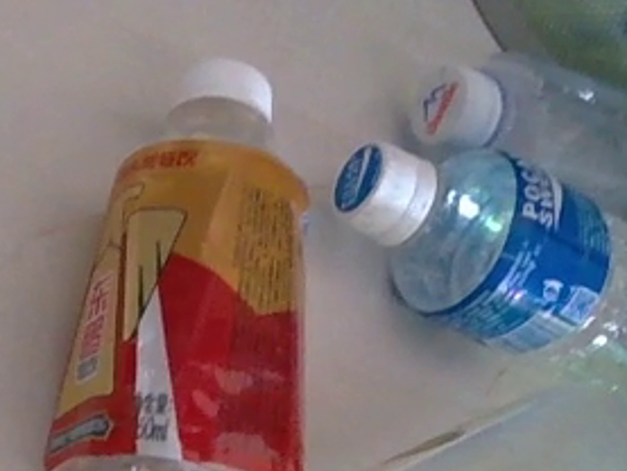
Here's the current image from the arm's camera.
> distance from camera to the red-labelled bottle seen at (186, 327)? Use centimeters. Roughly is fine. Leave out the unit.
21
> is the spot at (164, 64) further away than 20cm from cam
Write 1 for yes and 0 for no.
1
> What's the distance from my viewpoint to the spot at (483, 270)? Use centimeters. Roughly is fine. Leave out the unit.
30
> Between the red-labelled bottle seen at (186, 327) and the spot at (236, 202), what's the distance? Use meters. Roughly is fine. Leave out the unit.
0.04
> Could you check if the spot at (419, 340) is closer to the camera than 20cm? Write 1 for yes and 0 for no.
0
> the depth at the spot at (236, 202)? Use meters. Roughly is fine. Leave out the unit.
0.23
